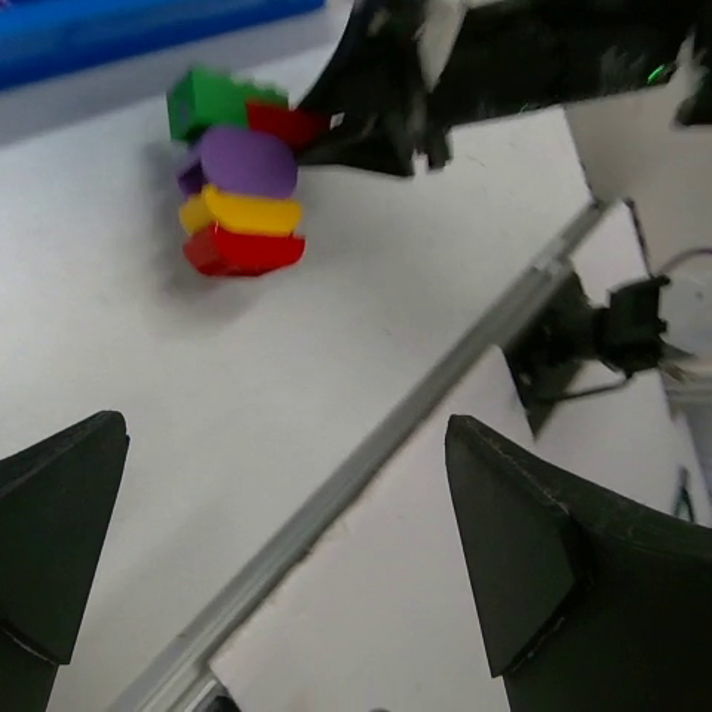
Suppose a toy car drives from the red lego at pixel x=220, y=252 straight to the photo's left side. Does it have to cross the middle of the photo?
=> No.
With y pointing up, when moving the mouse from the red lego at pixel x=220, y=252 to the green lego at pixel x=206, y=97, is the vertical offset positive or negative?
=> Positive.
